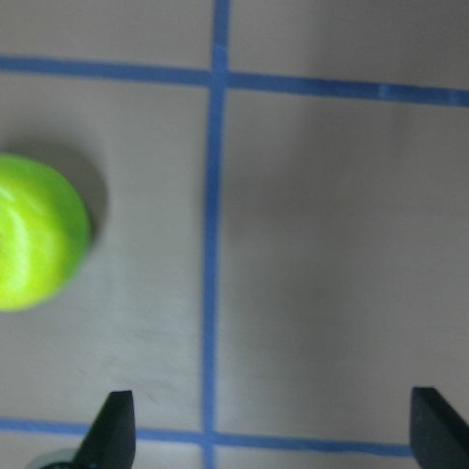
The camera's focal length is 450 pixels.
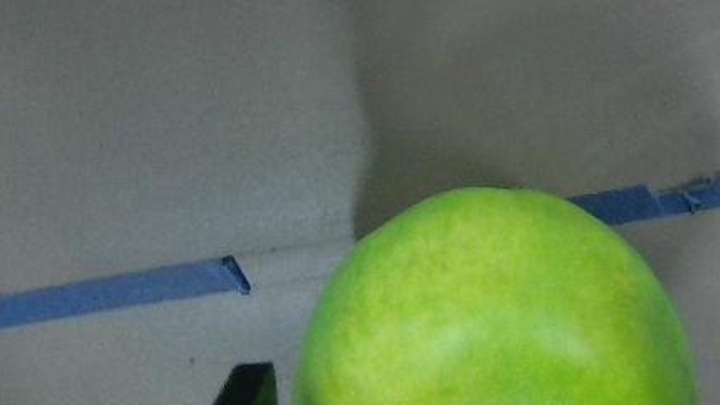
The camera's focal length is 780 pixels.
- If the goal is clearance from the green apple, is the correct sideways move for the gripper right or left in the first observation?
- right
